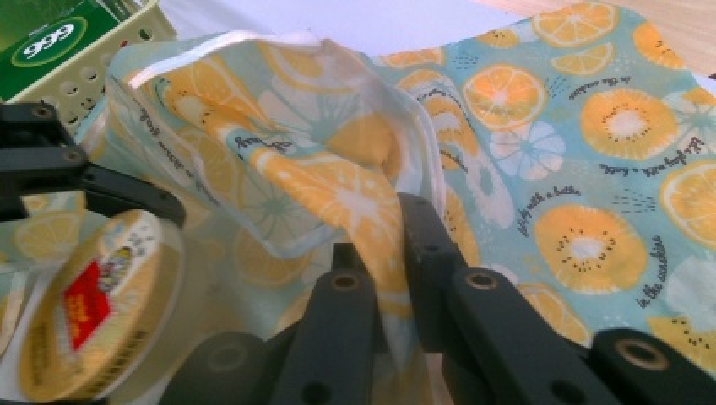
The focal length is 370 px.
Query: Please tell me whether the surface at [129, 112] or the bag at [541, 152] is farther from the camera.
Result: the bag at [541, 152]
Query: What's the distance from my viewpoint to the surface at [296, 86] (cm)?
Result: ~15.4 centimetres
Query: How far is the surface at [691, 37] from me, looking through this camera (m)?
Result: ~0.248 metres
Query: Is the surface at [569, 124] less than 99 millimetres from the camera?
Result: no
